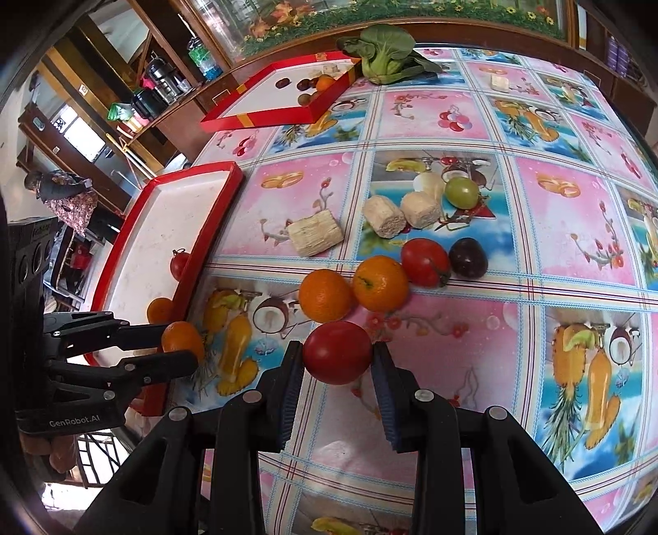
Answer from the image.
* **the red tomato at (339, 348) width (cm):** 3.0
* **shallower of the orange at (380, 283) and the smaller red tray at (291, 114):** orange
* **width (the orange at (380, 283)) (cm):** 3.2
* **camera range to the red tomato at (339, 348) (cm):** 10.4
